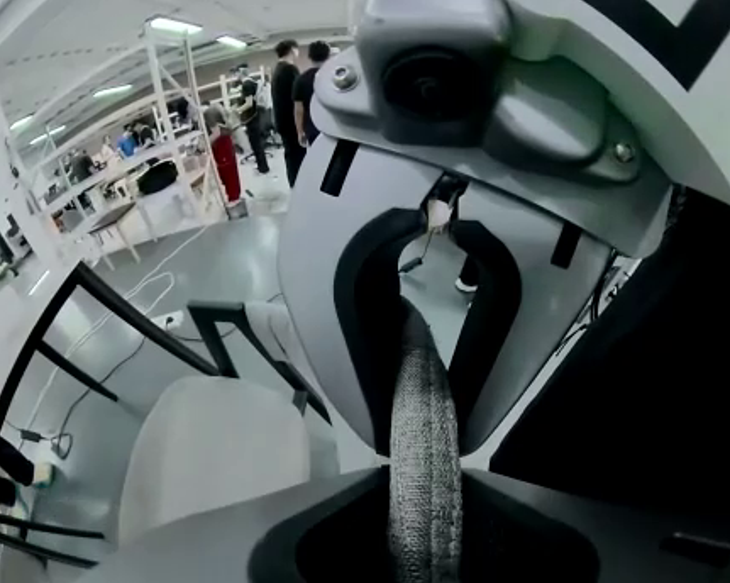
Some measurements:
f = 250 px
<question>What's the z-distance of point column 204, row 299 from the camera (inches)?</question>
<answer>57.4 in or so.</answer>
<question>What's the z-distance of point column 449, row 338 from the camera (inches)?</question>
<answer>43.4 in or so.</answer>
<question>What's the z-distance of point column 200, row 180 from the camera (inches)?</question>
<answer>91.5 in or so.</answer>
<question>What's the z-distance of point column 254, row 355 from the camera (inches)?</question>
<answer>44.7 in or so.</answer>
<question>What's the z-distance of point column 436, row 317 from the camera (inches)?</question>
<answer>47.1 in or so.</answer>
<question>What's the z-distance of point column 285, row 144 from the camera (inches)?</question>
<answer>114.3 in or so.</answer>
